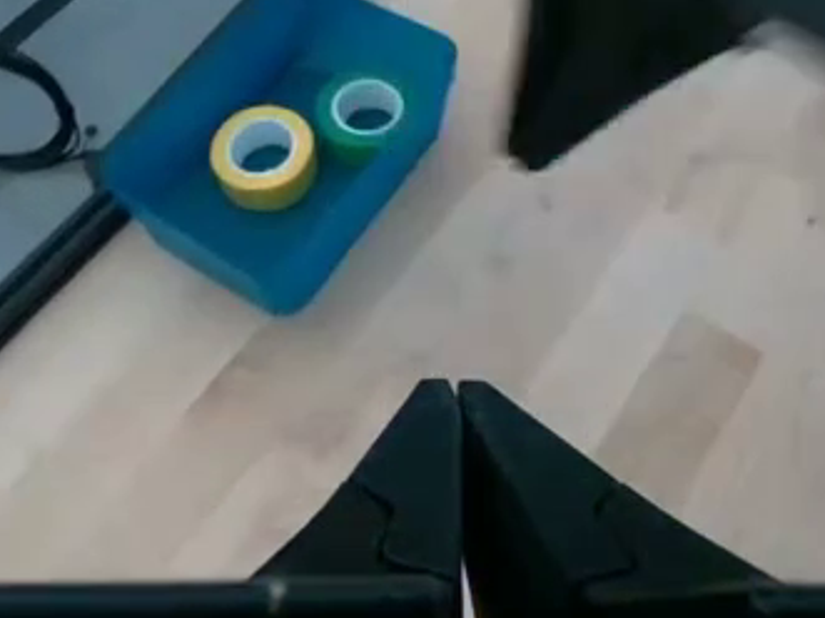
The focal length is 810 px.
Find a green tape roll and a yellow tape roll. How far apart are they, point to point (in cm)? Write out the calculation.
Green tape roll: at (355, 120), depth ~ 50.9 cm
Yellow tape roll: at (265, 130), depth ~ 49.7 cm
Difference in the image plane ~ 5.6 cm
Depth difference = 50.9 - 49.7 = 1.2 cm
Straight-line distance = sqrt(difference in the image plane**2 + depth difference**2) = sqrt(5.6**2 + 1.2**2) = 5.7 cm
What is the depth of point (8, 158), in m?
1.542
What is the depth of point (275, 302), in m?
0.440
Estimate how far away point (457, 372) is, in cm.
43.6
